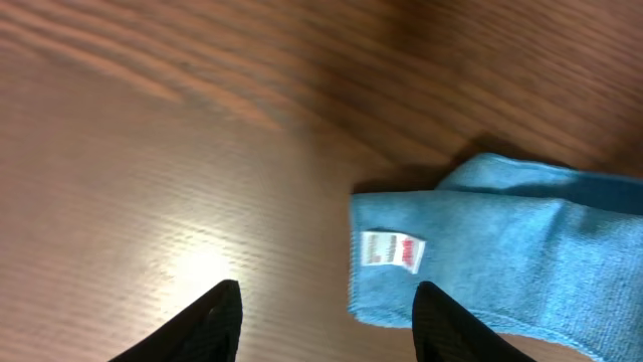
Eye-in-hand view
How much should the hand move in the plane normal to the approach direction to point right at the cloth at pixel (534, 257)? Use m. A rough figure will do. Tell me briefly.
It's 0.14m to the right and 0.06m down.
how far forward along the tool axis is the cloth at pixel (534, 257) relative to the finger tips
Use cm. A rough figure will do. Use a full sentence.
Depth-wise, along the approach, the cloth at pixel (534, 257) lies in front of the fingers by 9cm.
